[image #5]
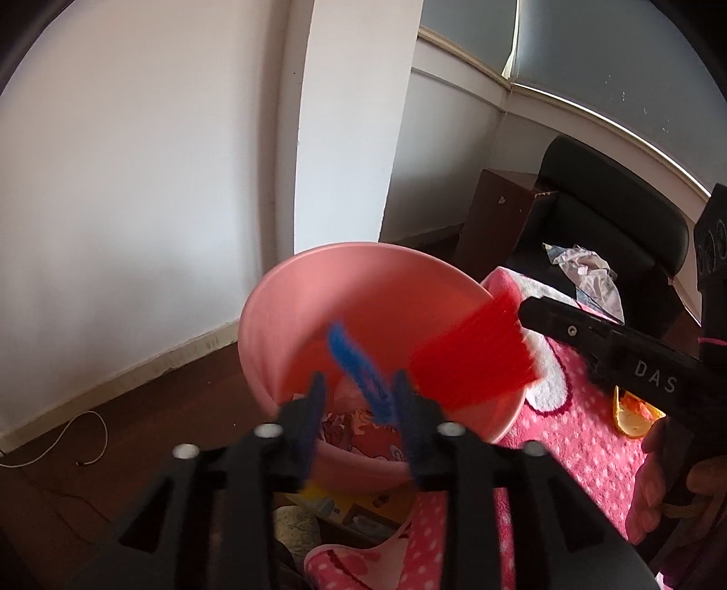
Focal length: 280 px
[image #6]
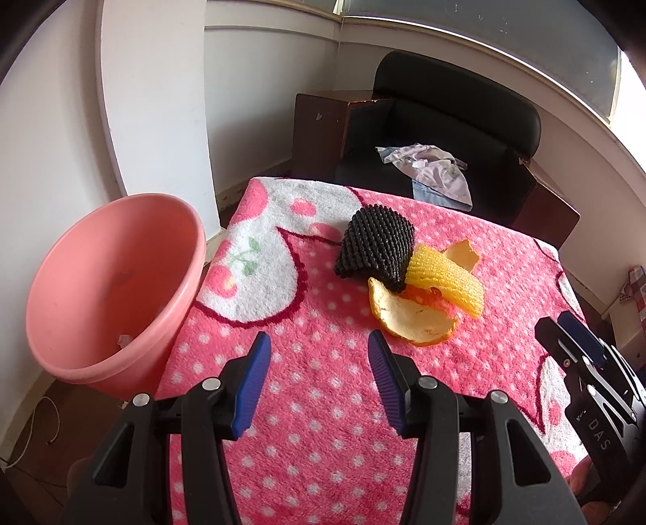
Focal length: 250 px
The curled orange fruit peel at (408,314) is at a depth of 20 centimetres.
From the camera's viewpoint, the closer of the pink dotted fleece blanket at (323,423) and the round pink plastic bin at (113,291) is the pink dotted fleece blanket.
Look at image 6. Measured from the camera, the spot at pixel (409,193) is 64 centimetres away.
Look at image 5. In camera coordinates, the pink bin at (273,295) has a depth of 23 centimetres.
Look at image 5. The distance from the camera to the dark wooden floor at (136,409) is 56 centimetres.
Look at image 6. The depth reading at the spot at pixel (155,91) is 36 centimetres.
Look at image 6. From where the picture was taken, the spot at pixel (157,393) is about 13 centimetres away.
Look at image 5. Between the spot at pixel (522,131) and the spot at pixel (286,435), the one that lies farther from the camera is the spot at pixel (522,131).
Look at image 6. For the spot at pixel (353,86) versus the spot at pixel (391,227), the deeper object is the spot at pixel (353,86).
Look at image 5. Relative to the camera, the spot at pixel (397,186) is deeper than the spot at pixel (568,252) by 34 centimetres.
